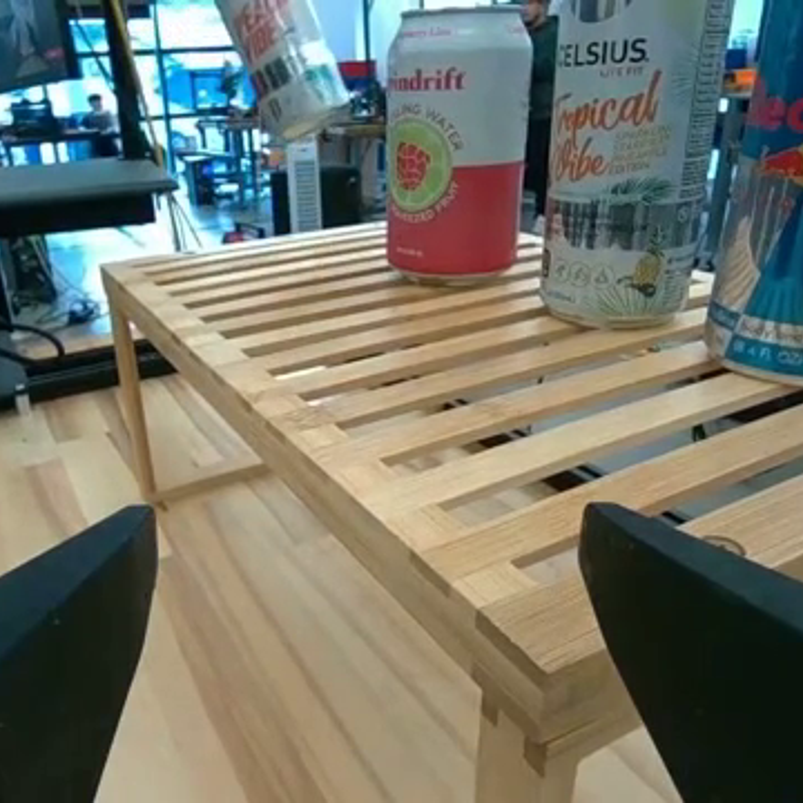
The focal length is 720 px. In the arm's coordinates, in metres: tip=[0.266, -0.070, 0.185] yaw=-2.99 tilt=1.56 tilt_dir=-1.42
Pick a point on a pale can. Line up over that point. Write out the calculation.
Pale can: at (460, 54)
Going straight down, the gripper lands at: (382, 693)
Offset right in the picture ≈ 0.060 m
Offset up in the picture ≈ 0.245 m
Picture right, in the arm's axes = (cos(yaw), sin(yaw)) = (cos(-2.99), sin(-2.99)) = (-0.989, -0.151)
Picture up, in the arm's axes = (-sin(yaw), cos(yaw)) = (0.151, -0.989)
Move = offset right × picture right + offset up × picture up = 0.060 × (-0.989, -0.151) + 0.245 × (0.151, -0.989) = (-0.022, -0.251) m
Target = tip + move = (0.266, -0.070) + (-0.022, -0.251) = (0.244, -0.321) m
Length of the move = √((-0.022)² + (-0.251)²) = 0.252 m
Lined up before moving (within 0.02 m)? 0.252 ≥ 0.02, so no
